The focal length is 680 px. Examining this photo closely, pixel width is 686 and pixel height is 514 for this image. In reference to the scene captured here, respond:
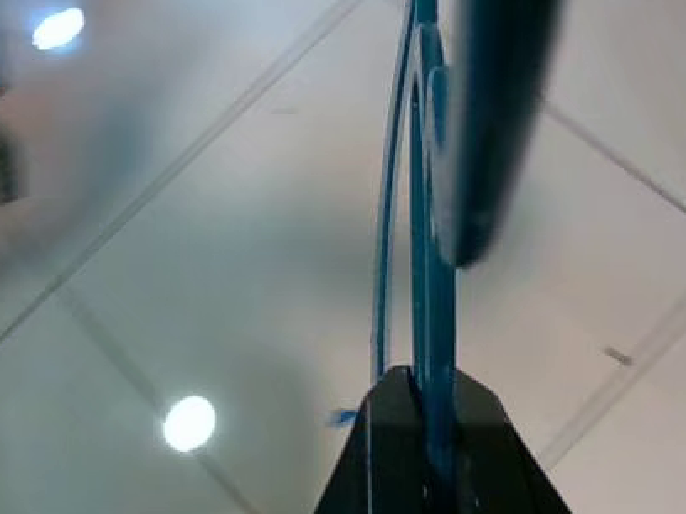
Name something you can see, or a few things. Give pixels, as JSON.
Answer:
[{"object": "blue hanger", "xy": [422, 236]}]

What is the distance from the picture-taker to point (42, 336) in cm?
87.1

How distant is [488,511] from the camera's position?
71 mm

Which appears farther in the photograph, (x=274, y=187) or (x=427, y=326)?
(x=274, y=187)

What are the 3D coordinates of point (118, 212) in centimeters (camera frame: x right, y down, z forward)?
(-29.1, -5.7, 90.0)

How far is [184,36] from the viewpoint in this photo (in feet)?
3.177

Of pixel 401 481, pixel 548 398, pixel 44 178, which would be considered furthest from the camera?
pixel 44 178

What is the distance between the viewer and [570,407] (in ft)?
2.325

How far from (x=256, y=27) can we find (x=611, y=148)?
0.495 meters

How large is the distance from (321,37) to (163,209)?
1.014 feet

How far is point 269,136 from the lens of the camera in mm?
894

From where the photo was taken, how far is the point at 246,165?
0.886 metres

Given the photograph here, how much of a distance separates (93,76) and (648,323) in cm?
79.3

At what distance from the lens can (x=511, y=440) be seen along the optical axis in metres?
0.080

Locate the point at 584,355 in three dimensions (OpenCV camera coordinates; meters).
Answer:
(0.262, 0.107, 0.725)

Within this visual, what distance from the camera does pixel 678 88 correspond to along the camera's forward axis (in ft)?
2.723

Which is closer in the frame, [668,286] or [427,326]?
[427,326]

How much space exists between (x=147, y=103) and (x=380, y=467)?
93.7cm
